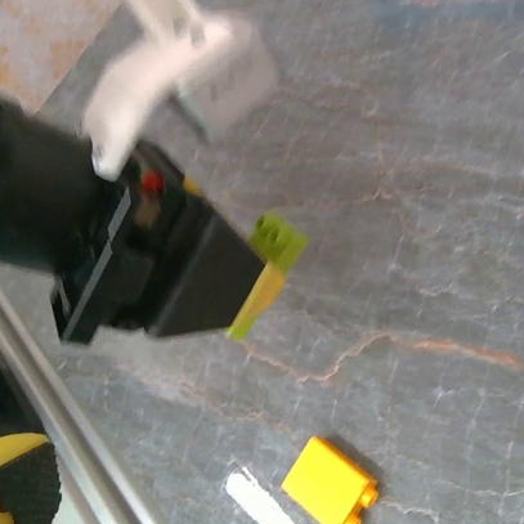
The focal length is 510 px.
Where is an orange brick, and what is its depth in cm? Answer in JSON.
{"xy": [330, 484], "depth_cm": 25.3}
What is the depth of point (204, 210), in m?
0.195
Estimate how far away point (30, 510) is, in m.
0.085
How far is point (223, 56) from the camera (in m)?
0.179
